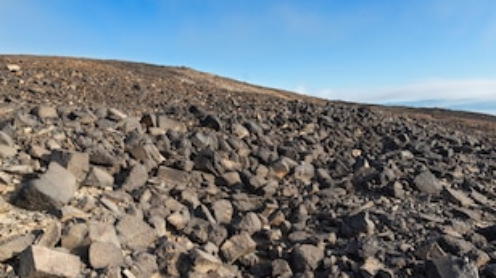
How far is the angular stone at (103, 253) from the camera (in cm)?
446.5
